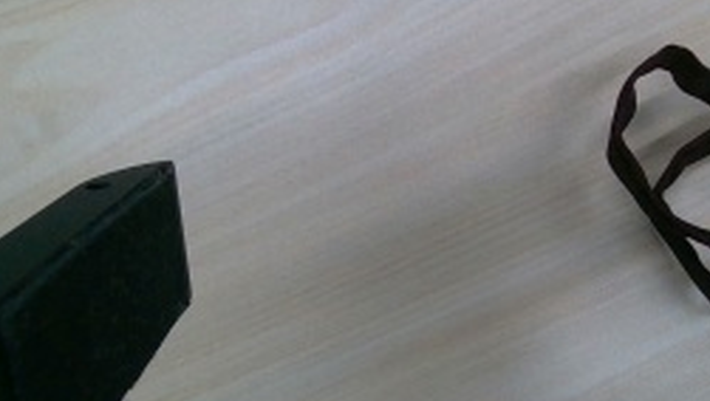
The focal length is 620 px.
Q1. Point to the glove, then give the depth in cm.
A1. I can't see the glove here.

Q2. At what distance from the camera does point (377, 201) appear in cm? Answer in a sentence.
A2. It's about 17.1 centimeters away.

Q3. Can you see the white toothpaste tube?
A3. No.

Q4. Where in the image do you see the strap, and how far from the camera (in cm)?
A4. (694, 148), 15.8 centimeters

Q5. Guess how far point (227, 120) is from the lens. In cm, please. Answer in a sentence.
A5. Point (227, 120) sits about 18.0 centimeters away.

